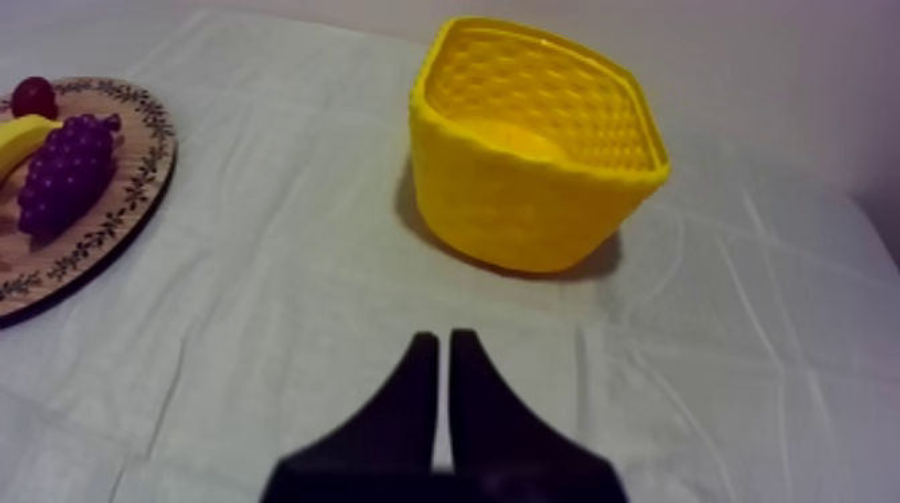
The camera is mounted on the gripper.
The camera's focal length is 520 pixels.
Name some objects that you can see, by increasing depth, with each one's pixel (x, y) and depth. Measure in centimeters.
1. round wooden plate: [31, 273]; 25.8 cm
2. purple grape bunch: [72, 167]; 28.8 cm
3. white tablecloth: [741, 343]; 38.8 cm
4. yellow plastic basket: [532, 147]; 49.4 cm

